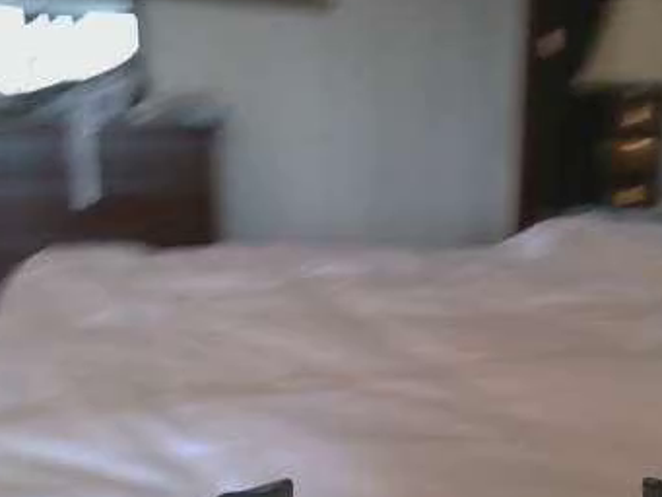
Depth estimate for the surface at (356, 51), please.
368 cm
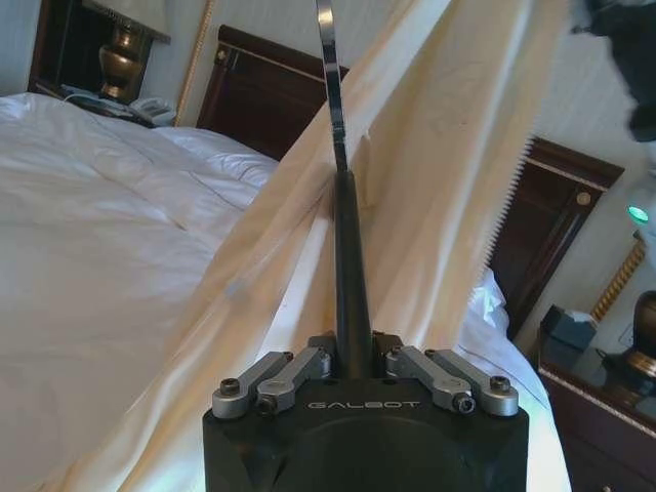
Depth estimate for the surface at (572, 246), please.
154 cm
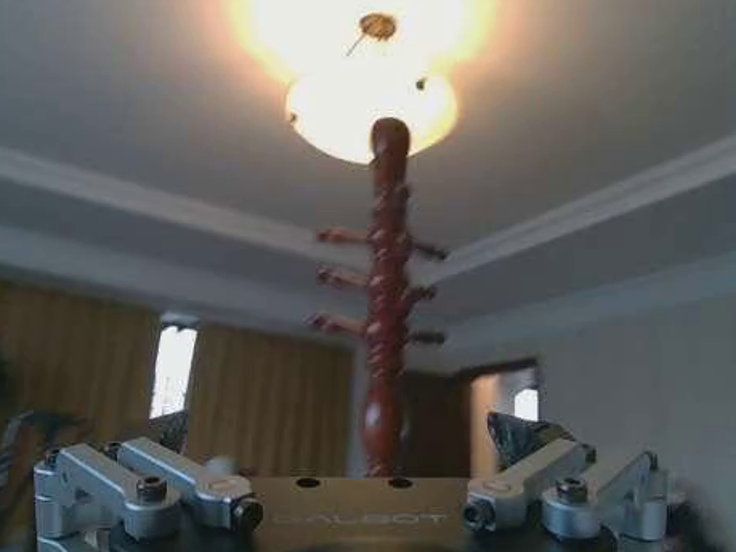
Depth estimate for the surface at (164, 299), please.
467 cm
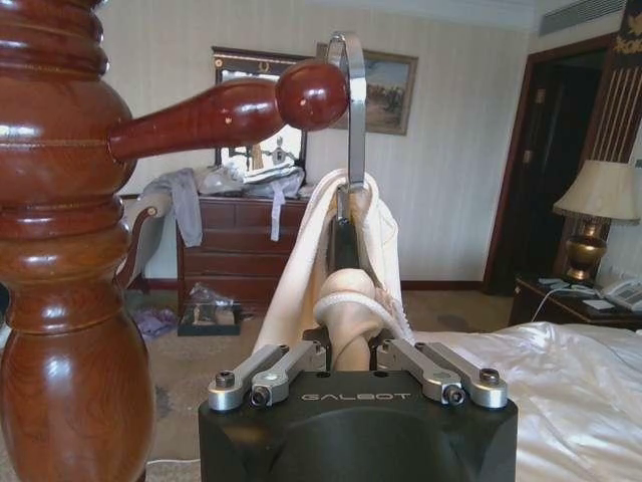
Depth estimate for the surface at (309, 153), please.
322 cm
